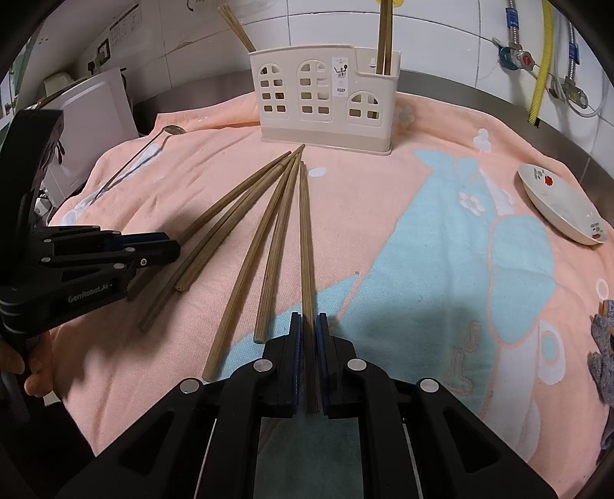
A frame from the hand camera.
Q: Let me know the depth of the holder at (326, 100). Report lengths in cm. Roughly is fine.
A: 24
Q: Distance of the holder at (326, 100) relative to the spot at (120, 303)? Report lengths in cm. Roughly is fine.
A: 30
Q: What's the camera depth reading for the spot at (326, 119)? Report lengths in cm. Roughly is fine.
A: 26
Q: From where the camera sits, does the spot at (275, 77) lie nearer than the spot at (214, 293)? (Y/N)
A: N
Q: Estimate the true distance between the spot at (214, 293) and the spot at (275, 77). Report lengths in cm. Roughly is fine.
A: 27
